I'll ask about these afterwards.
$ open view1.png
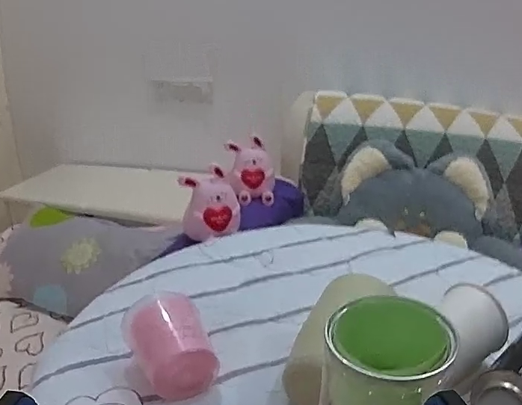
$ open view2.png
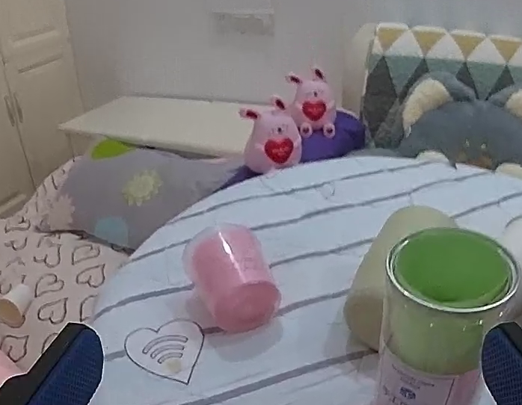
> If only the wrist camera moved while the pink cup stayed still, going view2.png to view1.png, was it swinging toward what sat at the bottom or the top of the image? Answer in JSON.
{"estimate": "the top"}
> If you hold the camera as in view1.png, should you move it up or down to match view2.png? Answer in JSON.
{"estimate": "down"}
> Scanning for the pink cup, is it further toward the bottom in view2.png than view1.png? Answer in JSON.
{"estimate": "no"}
